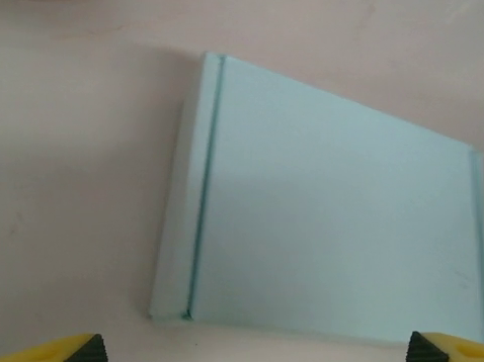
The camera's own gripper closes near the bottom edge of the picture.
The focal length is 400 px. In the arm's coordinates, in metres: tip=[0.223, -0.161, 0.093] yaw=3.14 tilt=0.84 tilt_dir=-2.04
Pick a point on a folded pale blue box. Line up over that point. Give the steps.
Folded pale blue box: at (331, 238)
Spot straight below the gripper: (170, 339)
Gap right in the picture ≈ 0.051 m
Gap up in the picture ≈ 0.038 m
Picture right, in the arm's axes = (cos(yaw), sin(yaw)) = (cos(3.14), sin(3.14)) = (-1.000, 0.002)
Picture up, in the arm's axes = (-sin(yaw), cos(yaw)) = (-0.002, -1.000)
Move = gap right · picture right + gap up · picture up = 0.051 · (-1.000, 0.002) + 0.038 · (-0.002, -1.000) = (-0.051, -0.038) m
Target = tip + move = (0.223, -0.161) + (-0.051, -0.038) = (0.172, -0.199) m
Length of the move = √((-0.051)² + (-0.038)²) = 0.064 m
Lined up already (within 0.02 m)? 0.064 ≥ 0.02, so no
